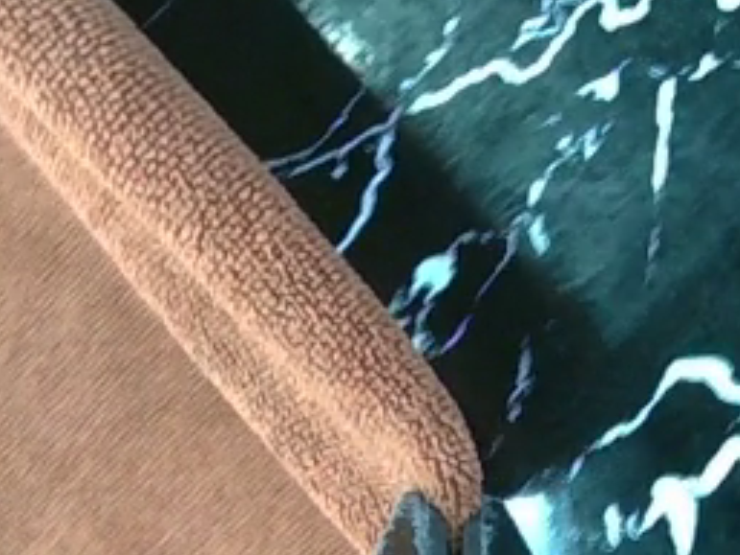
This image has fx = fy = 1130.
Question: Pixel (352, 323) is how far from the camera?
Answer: About 15.9 centimeters.

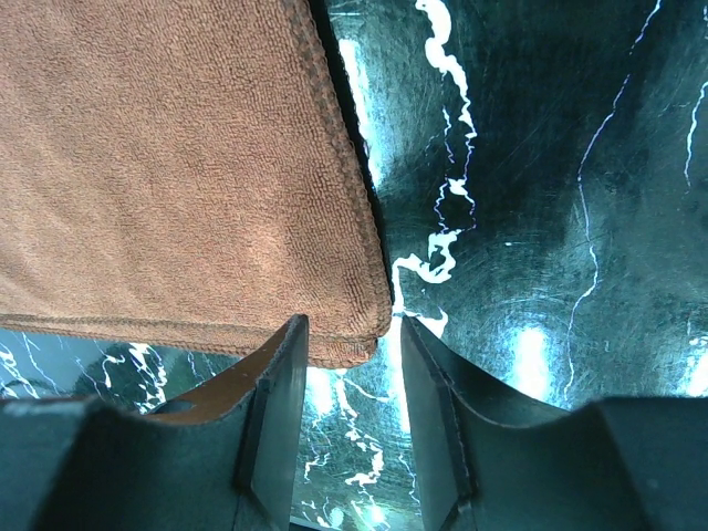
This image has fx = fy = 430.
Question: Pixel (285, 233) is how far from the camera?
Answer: About 16.0 centimeters.

